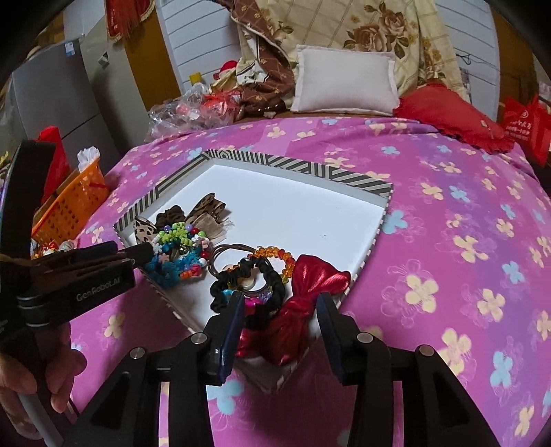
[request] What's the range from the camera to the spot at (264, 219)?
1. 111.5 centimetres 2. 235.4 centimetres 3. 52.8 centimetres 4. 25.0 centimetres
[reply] 4. 25.0 centimetres
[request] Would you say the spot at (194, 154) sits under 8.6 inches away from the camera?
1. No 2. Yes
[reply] 1. No
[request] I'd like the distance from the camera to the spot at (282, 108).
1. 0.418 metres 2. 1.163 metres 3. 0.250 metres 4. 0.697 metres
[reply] 4. 0.697 metres
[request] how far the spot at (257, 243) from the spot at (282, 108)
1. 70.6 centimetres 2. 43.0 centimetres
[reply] 1. 70.6 centimetres
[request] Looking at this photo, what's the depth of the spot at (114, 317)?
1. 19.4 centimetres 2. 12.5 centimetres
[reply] 1. 19.4 centimetres
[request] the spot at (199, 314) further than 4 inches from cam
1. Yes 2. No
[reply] 1. Yes
